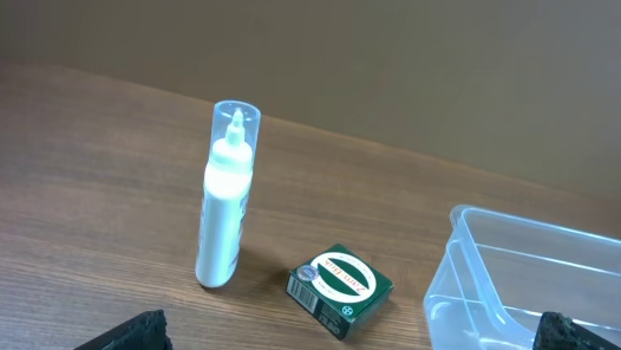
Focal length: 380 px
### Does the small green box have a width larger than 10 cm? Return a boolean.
false

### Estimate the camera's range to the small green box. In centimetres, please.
29.8 cm or so.

